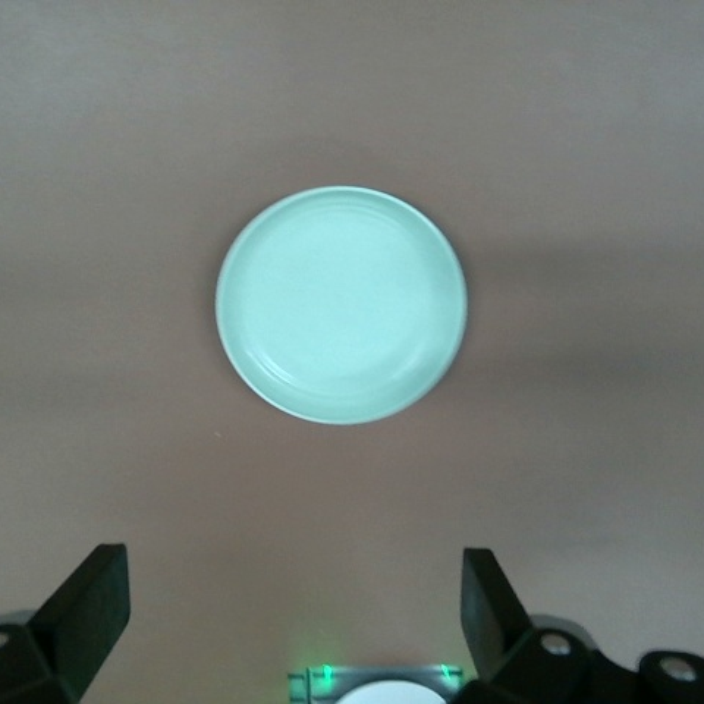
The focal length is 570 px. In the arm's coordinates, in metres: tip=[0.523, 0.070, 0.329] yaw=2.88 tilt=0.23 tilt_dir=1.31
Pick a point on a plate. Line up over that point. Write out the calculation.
Plate: pixel (342, 299)
Where the gripper would land: (319, 294)
Error right in the image: about 0.019 m
Error up in the image: about -0.005 m
Image right, in the arm's axes = (cos(yaw), sin(yaw)) = (cos(2.88), sin(2.88)) = (-0.966, 0.259)
Image up, in the arm's axes = (-sin(yaw), cos(yaw)) = (-0.259, -0.966)
Move = error right * image right + error up * image up = 0.019 * (-0.966, 0.259) + (-0.005) * (-0.259, -0.966) = (-0.017, 0.010) m
Goal = tip + move = (0.523, 0.070) + (-0.017, 0.010) = (0.506, 0.080) m
Length of the move = sqrt((-0.017)^2 + 0.010^2) = 0.01972 m
Lined up before moving (within 0.02 m)? 0.01972 < 0.02, so yes
